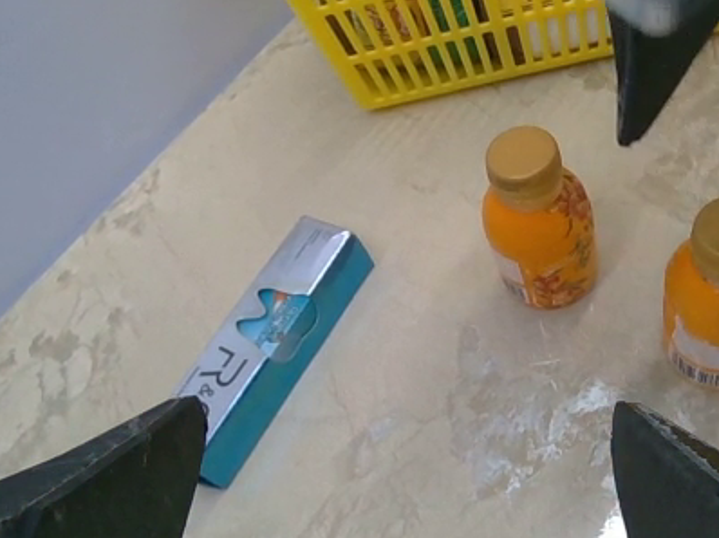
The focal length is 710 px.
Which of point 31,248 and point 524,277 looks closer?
point 524,277

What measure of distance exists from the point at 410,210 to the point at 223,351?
0.567ft

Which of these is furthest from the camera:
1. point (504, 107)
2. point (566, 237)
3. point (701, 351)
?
point (504, 107)

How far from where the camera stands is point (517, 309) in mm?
455

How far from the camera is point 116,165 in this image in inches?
26.02

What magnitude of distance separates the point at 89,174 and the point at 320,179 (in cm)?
21.1

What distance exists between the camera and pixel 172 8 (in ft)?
2.122

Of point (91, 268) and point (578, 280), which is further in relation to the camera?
point (91, 268)

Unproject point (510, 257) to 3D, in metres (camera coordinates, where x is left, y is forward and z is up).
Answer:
(-0.089, 0.408, 0.007)

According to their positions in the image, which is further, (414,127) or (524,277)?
(414,127)

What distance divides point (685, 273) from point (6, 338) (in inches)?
20.91

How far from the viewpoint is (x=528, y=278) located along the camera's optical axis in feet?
1.371

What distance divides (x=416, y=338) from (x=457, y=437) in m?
0.077

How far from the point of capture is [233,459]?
1.490ft

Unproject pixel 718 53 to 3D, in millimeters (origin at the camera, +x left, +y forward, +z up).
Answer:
(-274, 515, 166)

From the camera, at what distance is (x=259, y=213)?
0.589 meters

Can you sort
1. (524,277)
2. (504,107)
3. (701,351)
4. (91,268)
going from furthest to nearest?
(91,268)
(504,107)
(524,277)
(701,351)

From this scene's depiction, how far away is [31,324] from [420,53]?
1.259 feet

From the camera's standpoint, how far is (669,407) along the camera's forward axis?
38.4 cm

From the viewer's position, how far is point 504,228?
1.298ft

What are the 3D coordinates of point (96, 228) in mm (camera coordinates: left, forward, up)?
(228, 649, 35)

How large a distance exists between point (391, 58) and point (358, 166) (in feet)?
0.290

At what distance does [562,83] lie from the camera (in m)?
0.552
